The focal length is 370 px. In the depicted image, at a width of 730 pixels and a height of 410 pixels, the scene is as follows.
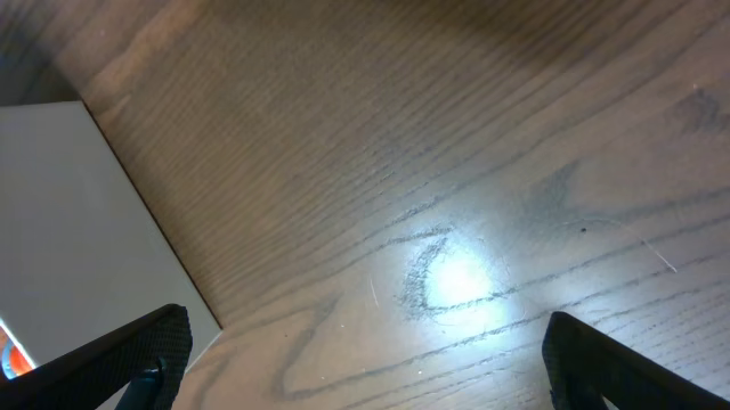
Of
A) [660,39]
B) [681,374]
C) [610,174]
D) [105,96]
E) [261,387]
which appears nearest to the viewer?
[660,39]

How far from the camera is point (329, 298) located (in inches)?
9.66

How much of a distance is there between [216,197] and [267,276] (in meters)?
0.062

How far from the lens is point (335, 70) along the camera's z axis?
19.6cm

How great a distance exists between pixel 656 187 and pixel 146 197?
0.987 ft

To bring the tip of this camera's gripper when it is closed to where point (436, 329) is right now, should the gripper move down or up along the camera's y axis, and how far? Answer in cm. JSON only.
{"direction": "down", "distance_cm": 4.5}

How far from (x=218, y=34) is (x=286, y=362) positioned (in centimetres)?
22.4

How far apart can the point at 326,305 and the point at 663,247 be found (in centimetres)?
19.3

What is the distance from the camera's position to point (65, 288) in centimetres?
19.2

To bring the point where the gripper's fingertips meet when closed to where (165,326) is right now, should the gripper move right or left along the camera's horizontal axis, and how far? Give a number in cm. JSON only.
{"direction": "left", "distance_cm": 4.5}

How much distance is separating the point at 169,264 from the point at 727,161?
0.319 metres

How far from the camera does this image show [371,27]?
185mm

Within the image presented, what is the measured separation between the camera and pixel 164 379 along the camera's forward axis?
8.6 cm

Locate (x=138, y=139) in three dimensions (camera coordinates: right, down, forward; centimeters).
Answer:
(-14.5, -4.2, 23.9)

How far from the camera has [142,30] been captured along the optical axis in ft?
0.701

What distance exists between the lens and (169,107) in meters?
0.226

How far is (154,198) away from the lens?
251 mm

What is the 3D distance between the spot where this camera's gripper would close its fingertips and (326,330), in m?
0.170

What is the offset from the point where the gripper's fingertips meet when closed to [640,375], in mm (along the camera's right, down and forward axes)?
(48, -5, -32)

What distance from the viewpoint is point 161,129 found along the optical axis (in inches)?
9.15

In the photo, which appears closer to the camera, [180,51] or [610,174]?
[610,174]

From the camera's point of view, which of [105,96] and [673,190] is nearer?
[673,190]

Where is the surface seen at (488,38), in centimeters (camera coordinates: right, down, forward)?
(6.0, -7.9, 17.5)

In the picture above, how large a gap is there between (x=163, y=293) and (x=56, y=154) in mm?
104

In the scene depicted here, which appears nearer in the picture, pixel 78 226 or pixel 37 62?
pixel 78 226

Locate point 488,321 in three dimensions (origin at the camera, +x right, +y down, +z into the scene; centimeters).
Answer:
(7.7, 7.2, 22.4)

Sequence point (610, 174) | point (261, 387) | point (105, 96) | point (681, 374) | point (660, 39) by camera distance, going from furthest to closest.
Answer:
point (261, 387) > point (105, 96) > point (681, 374) > point (610, 174) > point (660, 39)
